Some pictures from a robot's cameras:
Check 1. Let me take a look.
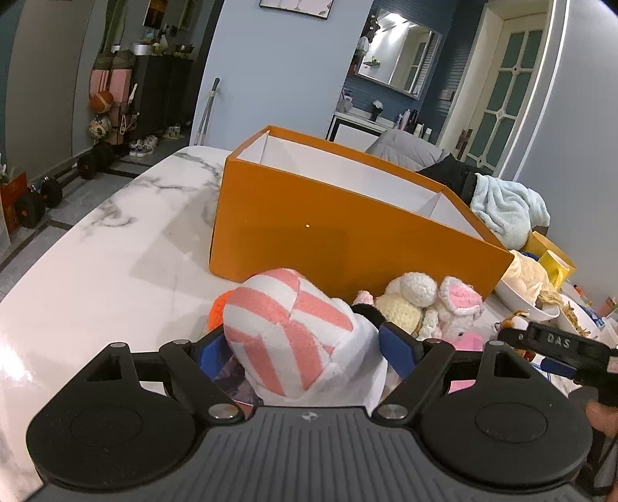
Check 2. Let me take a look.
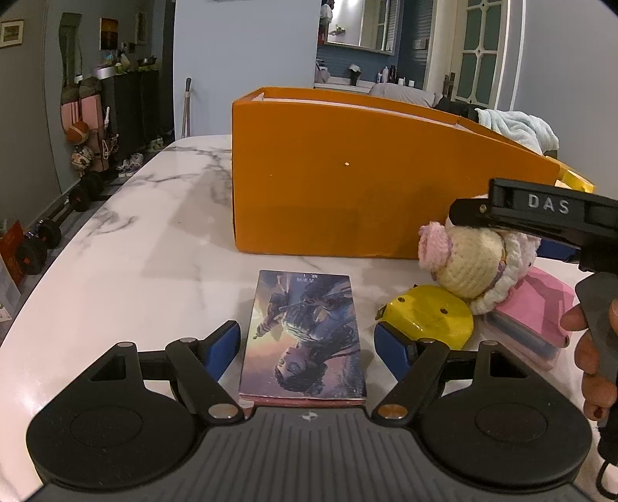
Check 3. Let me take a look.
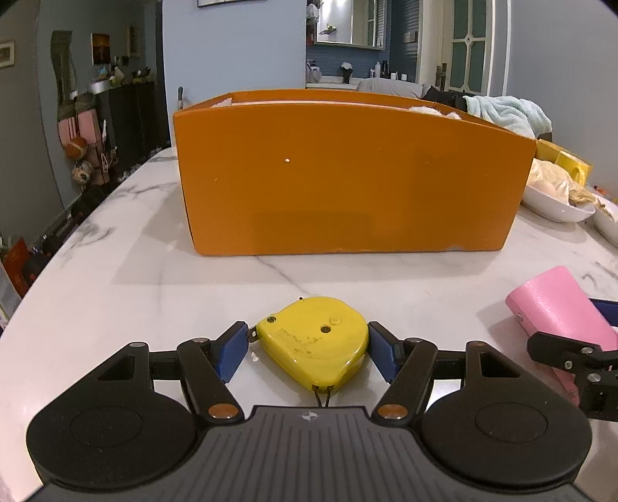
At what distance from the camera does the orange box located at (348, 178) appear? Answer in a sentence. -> The orange box located at (348, 178) is at a depth of 0.174 m.
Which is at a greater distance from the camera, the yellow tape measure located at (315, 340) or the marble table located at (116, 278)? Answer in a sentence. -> Depth comparison of the yellow tape measure located at (315, 340) and the marble table located at (116, 278): the farther is the marble table.
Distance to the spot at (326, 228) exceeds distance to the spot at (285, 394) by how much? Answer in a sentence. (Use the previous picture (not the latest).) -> Subtracting the depth of the spot at (285, 394) from that of the spot at (326, 228) gives 0.095 m.
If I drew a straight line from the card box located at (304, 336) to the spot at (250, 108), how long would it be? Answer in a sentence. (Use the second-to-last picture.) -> The estimated distance from the spot at (250, 108) to the card box located at (304, 336) is 0.122 m.
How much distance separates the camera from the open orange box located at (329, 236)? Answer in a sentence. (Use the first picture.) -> In camera coordinates, the open orange box located at (329, 236) has a depth of 0.215 m.
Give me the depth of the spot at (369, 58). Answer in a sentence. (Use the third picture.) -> The camera sees the spot at (369, 58) at a depth of 1.763 m.
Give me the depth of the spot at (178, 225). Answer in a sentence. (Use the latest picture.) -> The spot at (178, 225) appears at a camera distance of 0.246 m.
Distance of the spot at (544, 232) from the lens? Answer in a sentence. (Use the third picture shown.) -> In camera coordinates, the spot at (544, 232) has a depth of 0.258 m.
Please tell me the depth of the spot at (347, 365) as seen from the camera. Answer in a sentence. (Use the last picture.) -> The range from the camera to the spot at (347, 365) is 0.114 m.
